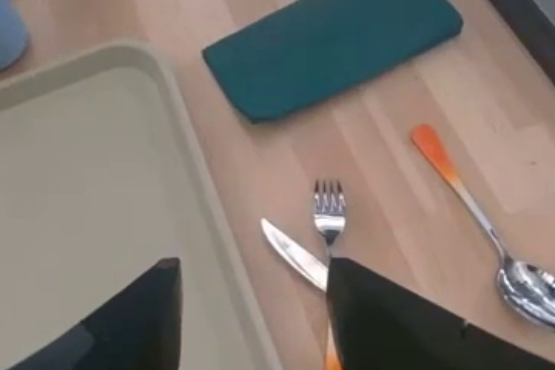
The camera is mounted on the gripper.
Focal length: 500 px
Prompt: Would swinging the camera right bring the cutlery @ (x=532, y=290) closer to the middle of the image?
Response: Yes

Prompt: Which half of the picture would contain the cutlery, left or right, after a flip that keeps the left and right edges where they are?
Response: Right

